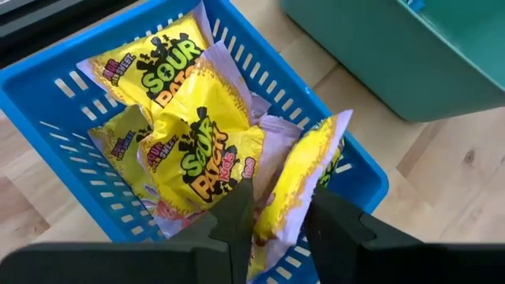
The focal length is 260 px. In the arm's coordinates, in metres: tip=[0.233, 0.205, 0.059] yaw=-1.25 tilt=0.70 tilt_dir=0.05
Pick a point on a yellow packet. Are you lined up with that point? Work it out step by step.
Yellow packet: pixel (304, 185)
Going straight down, the gripper lands at: (278, 188)
Error right in the image ≈ 0.002 m
Error up in the image ≈ -0.003 m
Image right, in the arm's axes = (cos(yaw), sin(yaw)) = (cos(-1.25), sin(-1.25)) = (0.315, -0.949)
Image up, in the arm's axes = (-sin(yaw), cos(yaw)) = (0.949, 0.315)
Move = error right · image right + error up · image up = 0.002 · (0.315, -0.949) + (-0.003) · (0.949, 0.315) = (-0.002, -0.003) m
Goal = tip + move = (0.233, 0.205) + (-0.002, -0.003) = (0.231, 0.202) m
Distance to move = √((-0.002)² + (-0.003)²) = 0.004 m
Lined up (within 0.02 m)? 0.004 < 0.02, so yes
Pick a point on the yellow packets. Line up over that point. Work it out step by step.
Yellow packets: pixel (198, 142)
Going straight down, the gripper lands at: (278, 188)
Error right in the image ≈ -0.034 m
Error up in the image ≈ 0.018 m
Image right, in the arm's axes = (cos(yaw), sin(yaw)) = (cos(-1.25), sin(-1.25)) = (0.315, -0.949)
Image up, in the arm's axes = (-sin(yaw), cos(yaw)) = (0.949, 0.315)
Move = error right · image right + error up · image up = -0.034 · (0.315, -0.949) + 0.018 · (0.949, 0.315) = (0.006, 0.038) m
Goal = tip + move = (0.233, 0.205) + (0.006, 0.038) = (0.239, 0.243) m
Distance to move = √(0.006² + 0.038²) = 0.038 m
Lined up already (within 0.02 m)? 0.038 ≥ 0.02, so no
